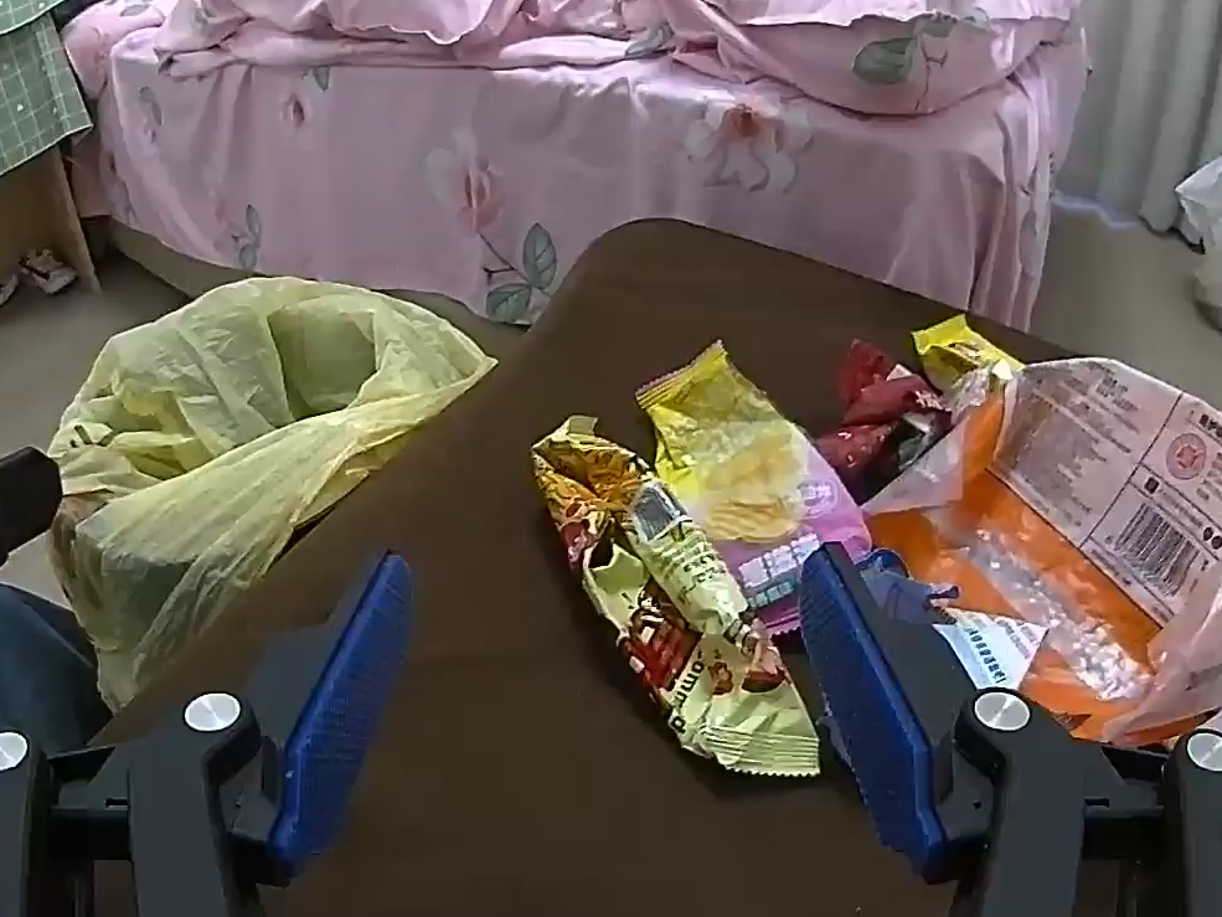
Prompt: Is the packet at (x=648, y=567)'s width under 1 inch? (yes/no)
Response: No.

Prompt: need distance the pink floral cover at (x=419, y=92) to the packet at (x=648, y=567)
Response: 24.3 inches.

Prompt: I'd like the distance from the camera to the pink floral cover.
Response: 28.6 inches.

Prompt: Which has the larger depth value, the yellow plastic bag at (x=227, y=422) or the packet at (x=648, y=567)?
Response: The yellow plastic bag.

